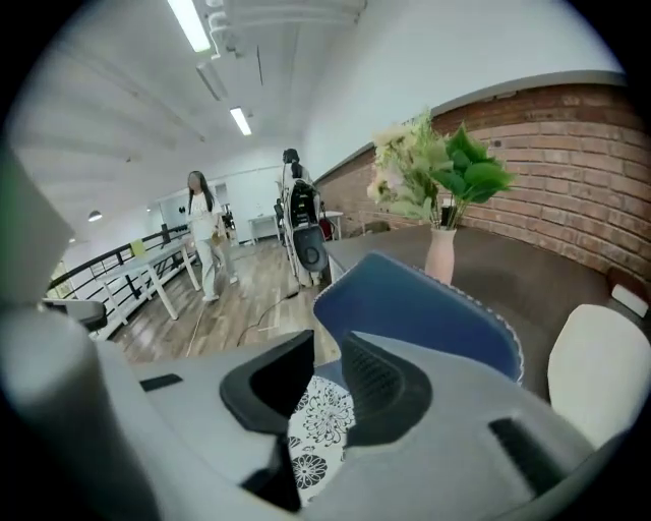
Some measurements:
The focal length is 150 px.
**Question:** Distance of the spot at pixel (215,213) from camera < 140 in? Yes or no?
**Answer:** yes

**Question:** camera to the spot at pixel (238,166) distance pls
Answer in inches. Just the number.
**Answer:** 145.6

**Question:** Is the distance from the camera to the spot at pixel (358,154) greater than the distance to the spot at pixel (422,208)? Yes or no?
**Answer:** yes

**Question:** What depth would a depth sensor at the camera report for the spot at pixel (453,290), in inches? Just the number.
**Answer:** 5.5

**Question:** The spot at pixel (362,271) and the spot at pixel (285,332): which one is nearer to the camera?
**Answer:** spot at pixel (362,271)

